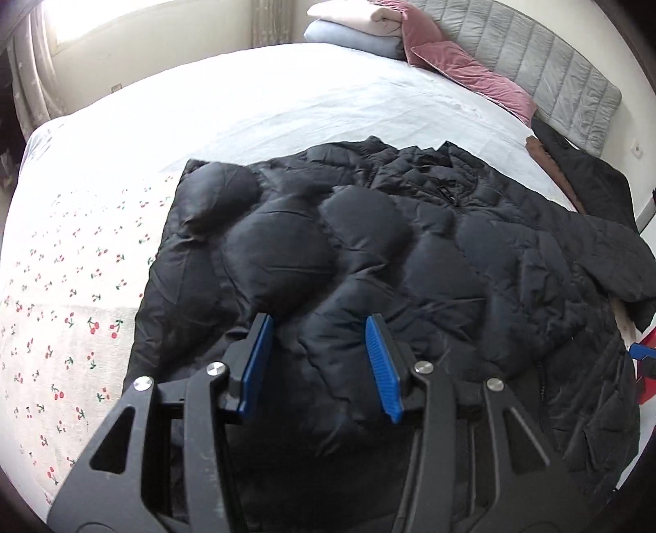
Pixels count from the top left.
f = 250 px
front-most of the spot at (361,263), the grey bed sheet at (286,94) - The spot at (361,263)
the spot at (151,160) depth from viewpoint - 28 cm
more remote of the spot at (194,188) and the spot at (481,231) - The spot at (481,231)
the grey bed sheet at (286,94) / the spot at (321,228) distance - 42 cm
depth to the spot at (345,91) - 47 cm
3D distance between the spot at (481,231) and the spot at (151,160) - 40 cm
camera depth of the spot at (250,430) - 9 cm
